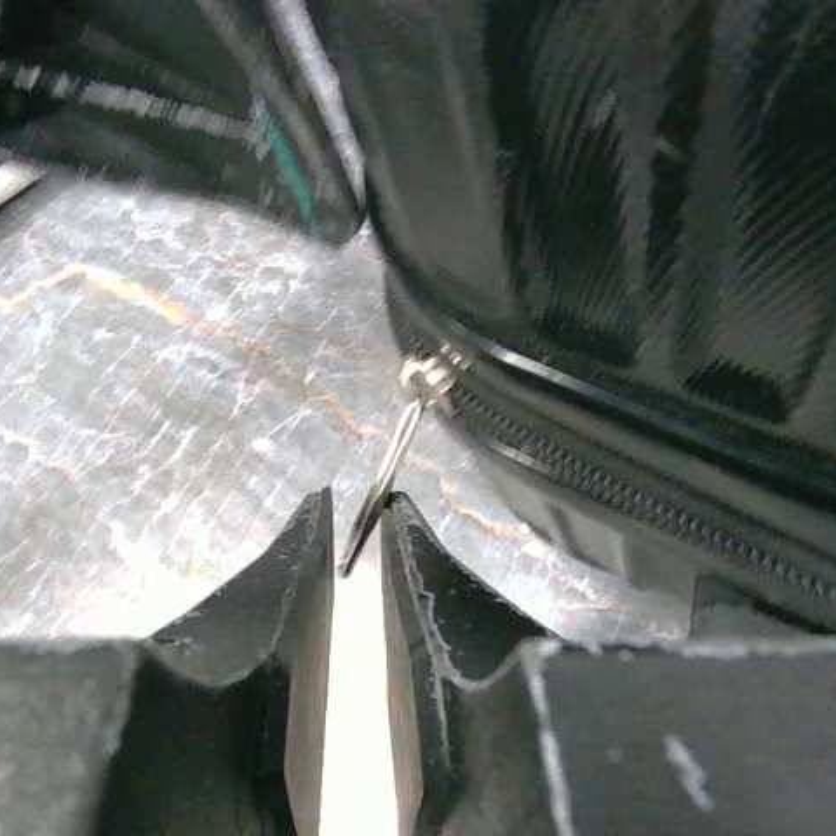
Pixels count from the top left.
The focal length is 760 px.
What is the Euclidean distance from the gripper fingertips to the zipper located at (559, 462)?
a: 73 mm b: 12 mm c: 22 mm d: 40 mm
d
